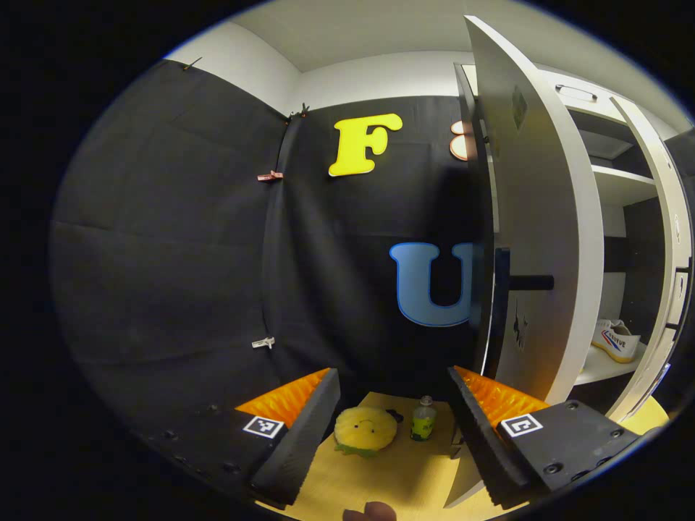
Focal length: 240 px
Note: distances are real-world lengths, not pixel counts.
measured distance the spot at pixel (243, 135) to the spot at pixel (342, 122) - 40.8 cm
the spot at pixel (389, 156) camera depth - 76.0 cm
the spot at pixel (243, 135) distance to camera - 69.9 cm
